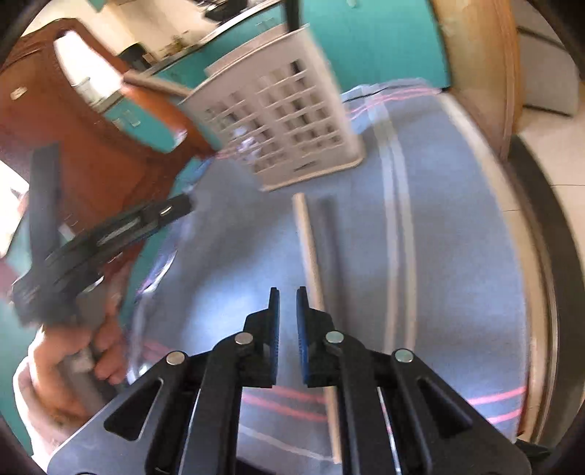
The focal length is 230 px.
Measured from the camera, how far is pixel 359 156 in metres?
0.24

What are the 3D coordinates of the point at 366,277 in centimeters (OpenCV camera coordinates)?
(6.1, 3.1, 16.8)

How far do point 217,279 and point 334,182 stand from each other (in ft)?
0.58

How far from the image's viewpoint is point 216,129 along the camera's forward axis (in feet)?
0.71

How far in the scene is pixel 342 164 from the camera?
245 millimetres

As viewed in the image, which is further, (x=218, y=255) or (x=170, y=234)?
(x=170, y=234)

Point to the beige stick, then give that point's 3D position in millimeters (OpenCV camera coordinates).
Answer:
(311, 249), at (20, 11, 207)

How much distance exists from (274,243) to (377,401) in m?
0.20

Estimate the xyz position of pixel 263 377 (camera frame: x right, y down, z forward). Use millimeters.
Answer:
(-9, 48, 66)

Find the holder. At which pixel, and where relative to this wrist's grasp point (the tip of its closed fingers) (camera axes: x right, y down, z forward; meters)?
[278, 124], offset (-0.012, -0.151, 0.079)

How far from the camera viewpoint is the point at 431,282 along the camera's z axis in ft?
0.44

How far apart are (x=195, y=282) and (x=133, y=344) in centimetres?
14.8

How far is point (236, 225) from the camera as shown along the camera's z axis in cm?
29.1

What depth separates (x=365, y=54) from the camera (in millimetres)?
821

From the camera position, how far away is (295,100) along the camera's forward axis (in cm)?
18.2

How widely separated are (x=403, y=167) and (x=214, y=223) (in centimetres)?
25.7

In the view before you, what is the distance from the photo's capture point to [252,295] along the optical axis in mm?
219

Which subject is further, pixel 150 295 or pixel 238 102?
pixel 150 295

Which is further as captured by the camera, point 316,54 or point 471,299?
point 316,54
